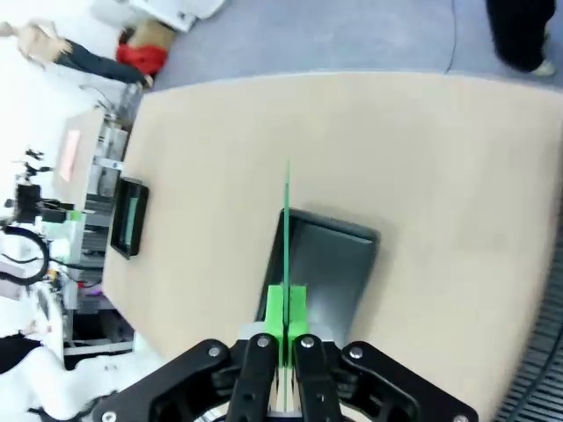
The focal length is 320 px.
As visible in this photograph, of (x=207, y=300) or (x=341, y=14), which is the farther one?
(x=341, y=14)

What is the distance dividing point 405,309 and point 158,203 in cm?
55.0

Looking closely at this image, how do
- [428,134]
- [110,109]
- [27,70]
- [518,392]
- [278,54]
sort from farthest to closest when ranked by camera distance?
[110,109]
[27,70]
[278,54]
[428,134]
[518,392]

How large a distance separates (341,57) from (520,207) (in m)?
1.423

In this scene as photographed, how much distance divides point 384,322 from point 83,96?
345.6cm

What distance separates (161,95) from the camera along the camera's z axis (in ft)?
2.429

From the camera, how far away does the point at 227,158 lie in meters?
0.540

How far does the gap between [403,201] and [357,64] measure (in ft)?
4.218

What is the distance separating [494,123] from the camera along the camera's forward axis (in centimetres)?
28.5

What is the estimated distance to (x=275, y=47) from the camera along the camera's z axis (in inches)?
67.46

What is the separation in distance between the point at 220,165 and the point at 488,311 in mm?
471

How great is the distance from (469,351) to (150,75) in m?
3.173

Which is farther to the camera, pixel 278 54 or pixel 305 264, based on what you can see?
pixel 278 54

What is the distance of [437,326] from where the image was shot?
0.301 metres

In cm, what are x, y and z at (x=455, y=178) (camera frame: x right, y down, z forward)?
(19.3, -4.5, 31.1)

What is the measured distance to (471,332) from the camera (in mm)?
277

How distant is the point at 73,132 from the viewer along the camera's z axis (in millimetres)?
1824

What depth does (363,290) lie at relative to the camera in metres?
0.334

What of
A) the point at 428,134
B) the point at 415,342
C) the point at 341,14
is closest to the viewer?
the point at 415,342

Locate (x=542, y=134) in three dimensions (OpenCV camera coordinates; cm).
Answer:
(28.5, -9.2, 24.9)

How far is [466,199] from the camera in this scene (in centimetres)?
30.1

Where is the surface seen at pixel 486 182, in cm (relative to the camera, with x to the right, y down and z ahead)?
(22.2, -4.0, 28.8)

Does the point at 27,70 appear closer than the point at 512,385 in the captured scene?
No
